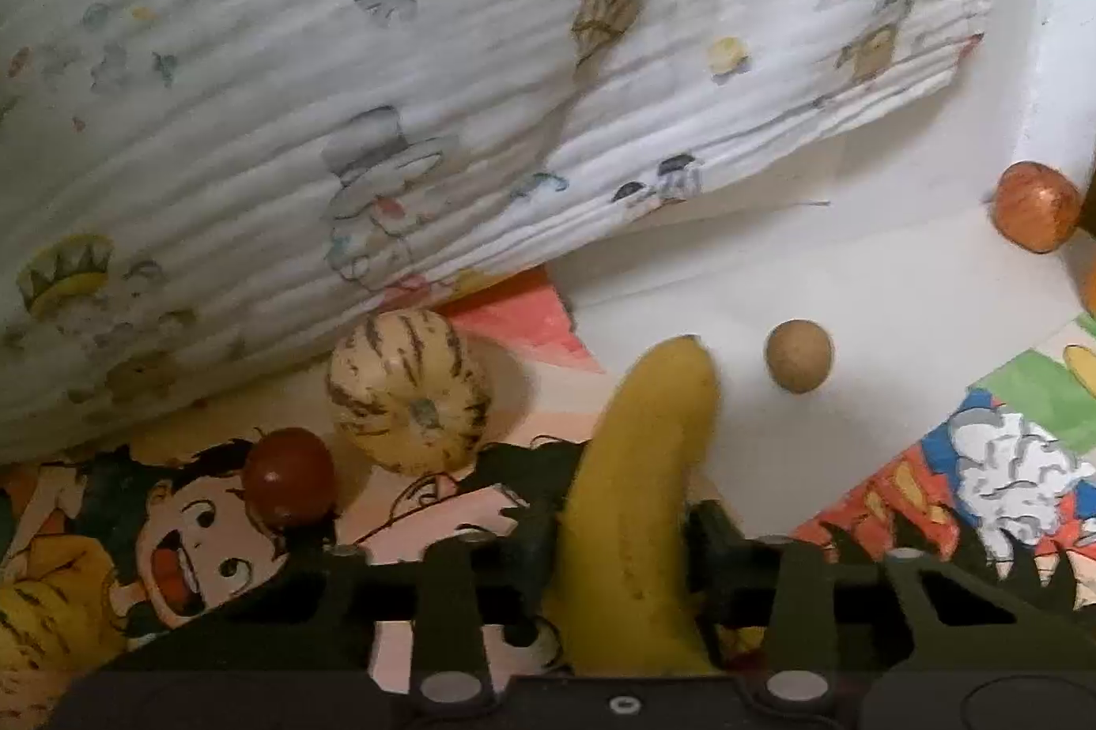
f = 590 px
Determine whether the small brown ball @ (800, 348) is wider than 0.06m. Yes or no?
no

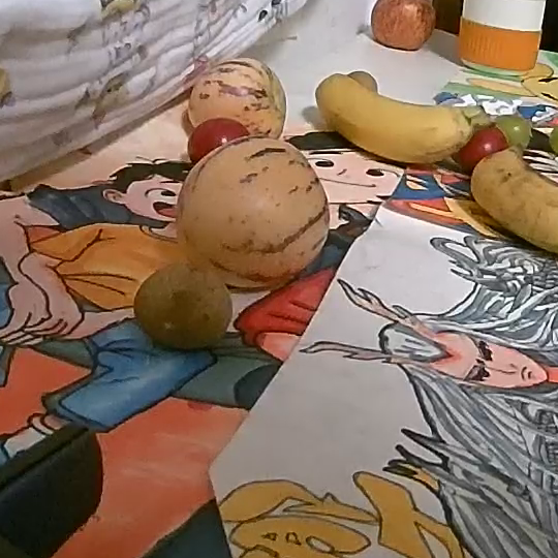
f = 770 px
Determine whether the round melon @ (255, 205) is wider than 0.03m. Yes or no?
yes

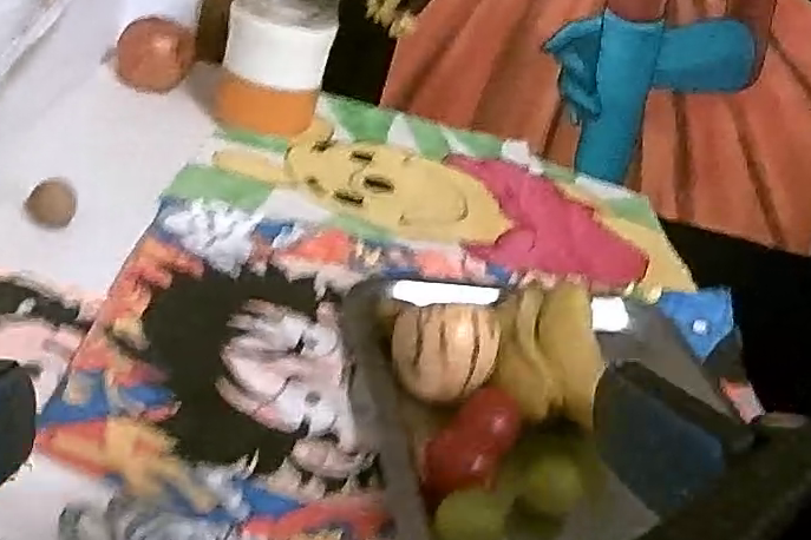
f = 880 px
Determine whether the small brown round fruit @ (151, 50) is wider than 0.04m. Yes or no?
yes

